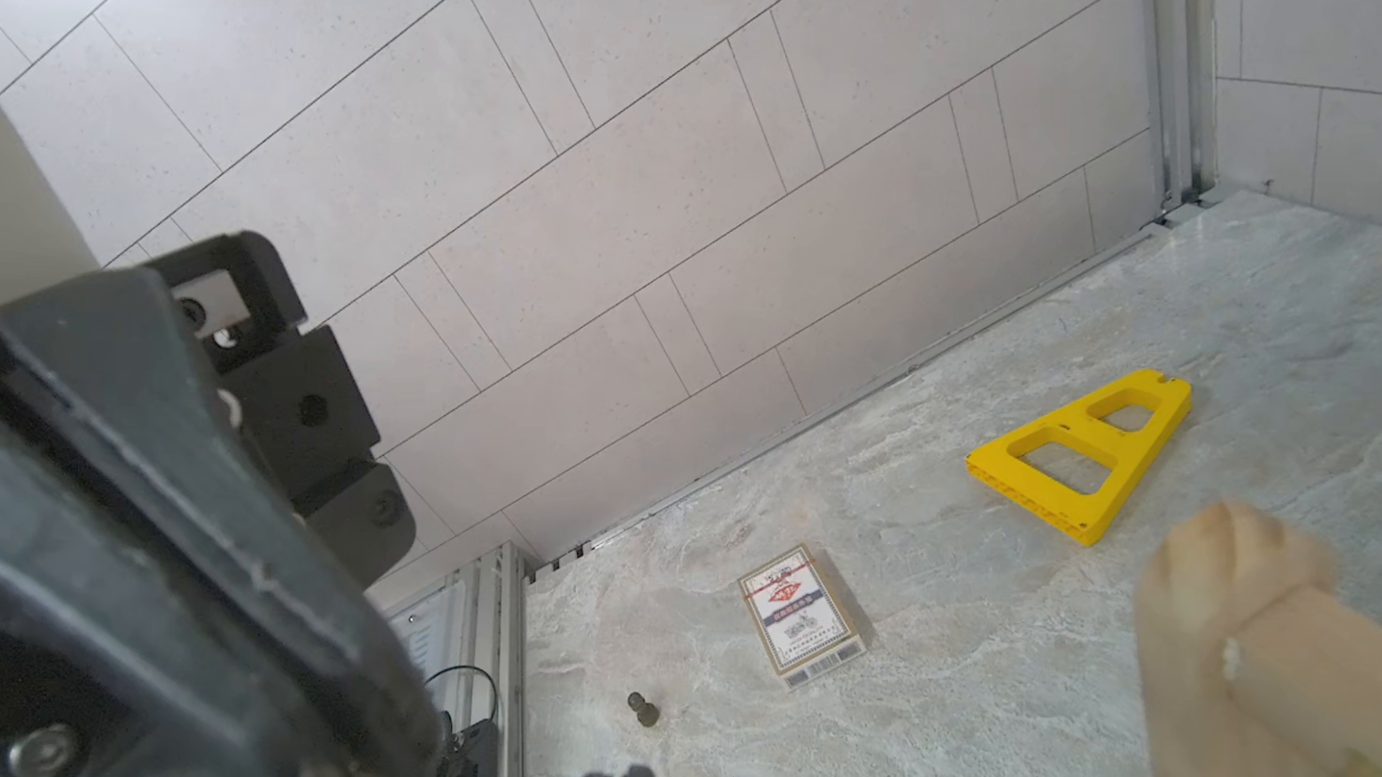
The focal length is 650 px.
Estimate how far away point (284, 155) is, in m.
0.543
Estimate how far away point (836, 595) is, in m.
0.456
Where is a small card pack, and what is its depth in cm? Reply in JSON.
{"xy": [810, 640], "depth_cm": 44.0}
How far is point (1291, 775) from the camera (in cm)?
10.0
